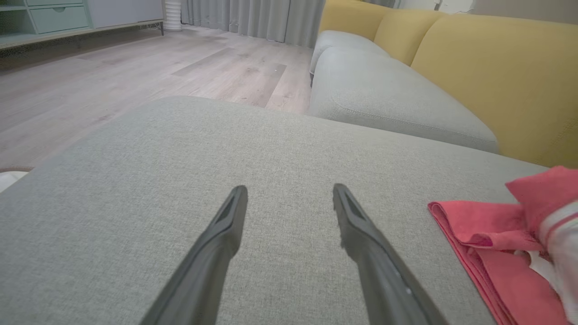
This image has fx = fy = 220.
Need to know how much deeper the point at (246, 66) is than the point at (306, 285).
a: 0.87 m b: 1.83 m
b: 1.83 m
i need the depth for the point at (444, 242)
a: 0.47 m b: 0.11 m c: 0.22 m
c: 0.22 m
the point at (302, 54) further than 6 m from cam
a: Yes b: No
b: No
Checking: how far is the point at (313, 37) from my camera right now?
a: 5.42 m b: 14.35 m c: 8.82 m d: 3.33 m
d: 3.33 m
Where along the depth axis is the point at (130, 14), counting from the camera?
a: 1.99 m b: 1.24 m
a: 1.99 m
